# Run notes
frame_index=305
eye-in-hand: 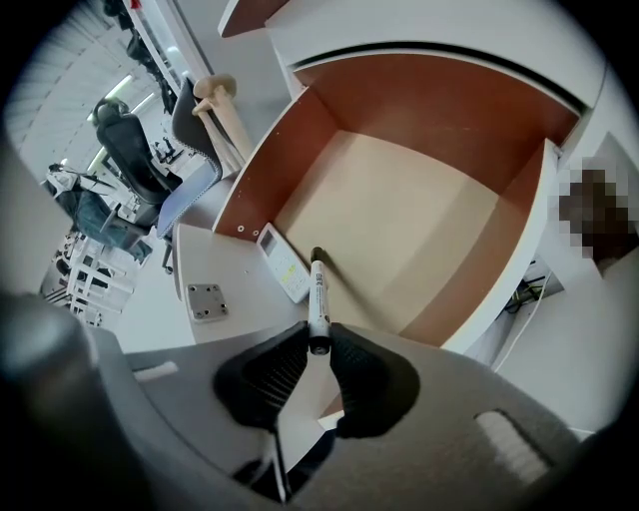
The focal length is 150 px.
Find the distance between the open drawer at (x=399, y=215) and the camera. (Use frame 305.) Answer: 16.1 cm
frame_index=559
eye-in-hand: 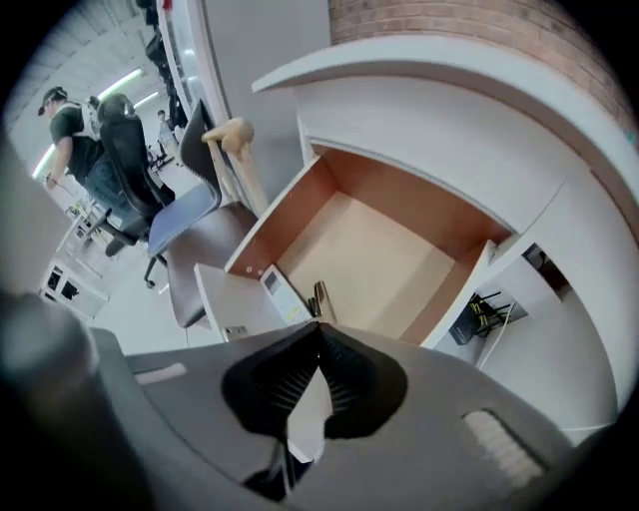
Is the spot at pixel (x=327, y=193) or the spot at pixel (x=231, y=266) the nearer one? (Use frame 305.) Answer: The spot at pixel (x=231, y=266)
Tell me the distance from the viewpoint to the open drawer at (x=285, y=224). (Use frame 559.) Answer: 27.7 cm
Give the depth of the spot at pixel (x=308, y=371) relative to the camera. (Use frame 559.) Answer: 9.1 cm
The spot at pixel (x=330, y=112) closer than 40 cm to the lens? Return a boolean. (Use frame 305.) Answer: True
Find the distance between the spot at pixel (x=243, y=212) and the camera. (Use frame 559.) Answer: 47.8 cm
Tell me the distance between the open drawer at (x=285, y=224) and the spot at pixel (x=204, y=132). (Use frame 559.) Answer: 45.0 cm
